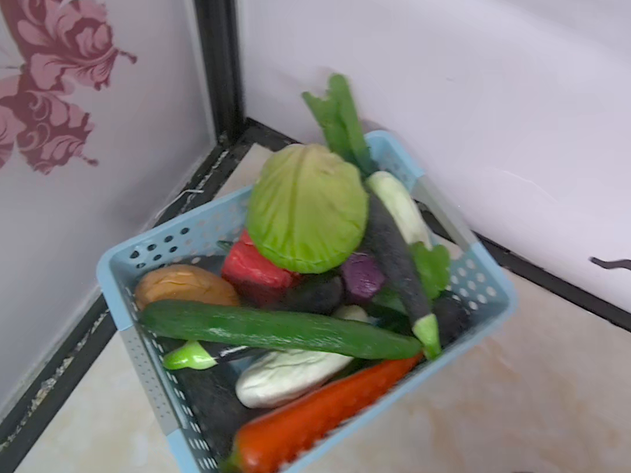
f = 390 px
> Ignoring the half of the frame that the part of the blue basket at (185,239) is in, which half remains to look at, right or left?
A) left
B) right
B
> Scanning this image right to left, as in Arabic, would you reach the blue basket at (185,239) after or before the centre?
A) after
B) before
A
